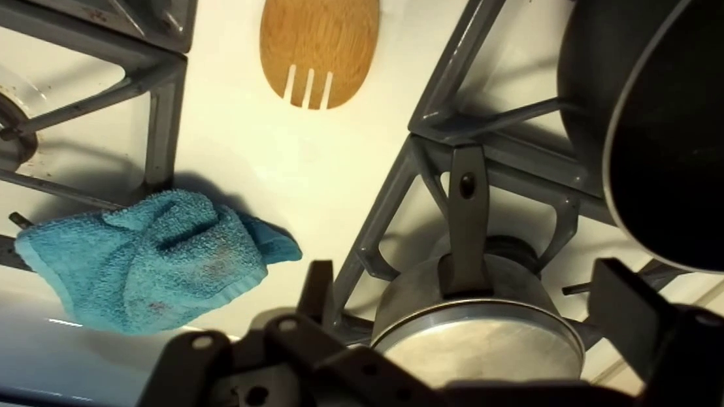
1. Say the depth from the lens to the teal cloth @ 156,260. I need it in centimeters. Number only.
30.3
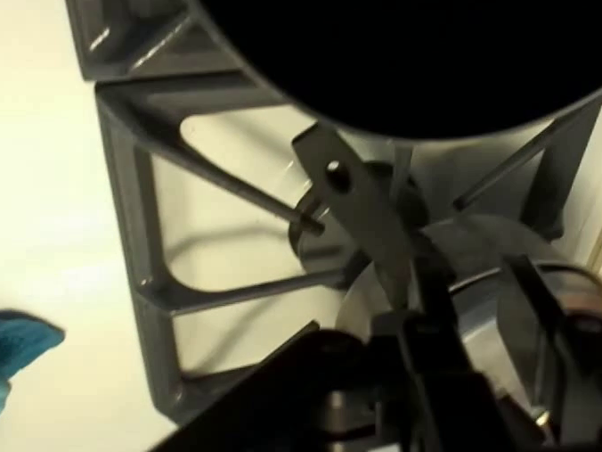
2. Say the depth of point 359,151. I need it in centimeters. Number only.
35.2
